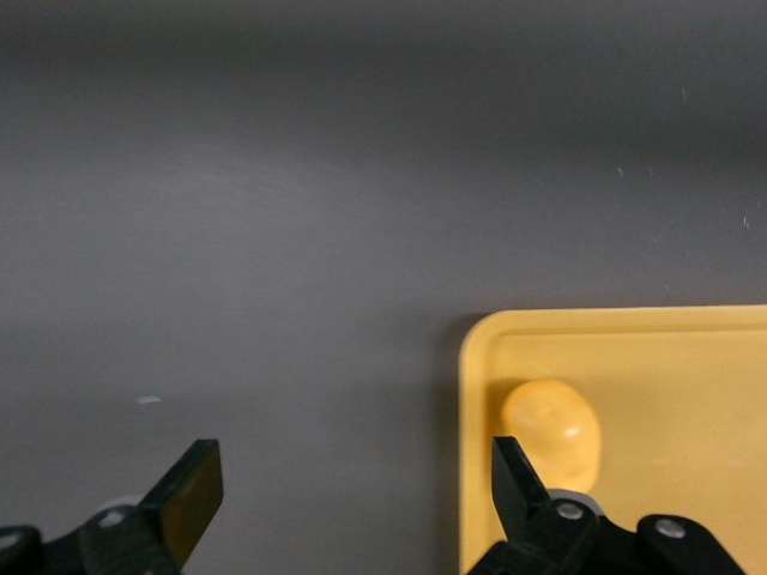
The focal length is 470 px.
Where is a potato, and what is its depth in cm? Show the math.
Pixel: (550, 434)
Edges: (515, 387), (597, 477)
Apparent size = √((597 - 515)² + (477 - 387)²) = 122 px
Real size ≈ 9.7 cm
Depth = focal length × real size / apparent size = 470 × 9.7 / 122 = 37.4 cm
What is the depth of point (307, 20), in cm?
35.1
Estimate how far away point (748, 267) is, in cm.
36.7
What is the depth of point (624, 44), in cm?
35.1
